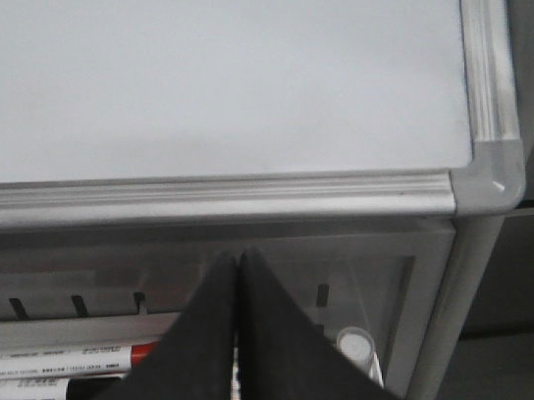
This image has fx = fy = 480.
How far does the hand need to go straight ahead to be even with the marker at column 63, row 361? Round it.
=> 6 in
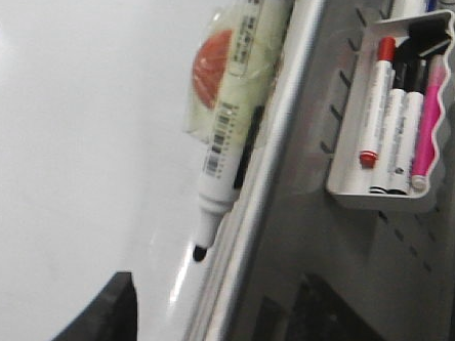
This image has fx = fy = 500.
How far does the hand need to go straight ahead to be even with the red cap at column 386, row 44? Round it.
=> 16 in
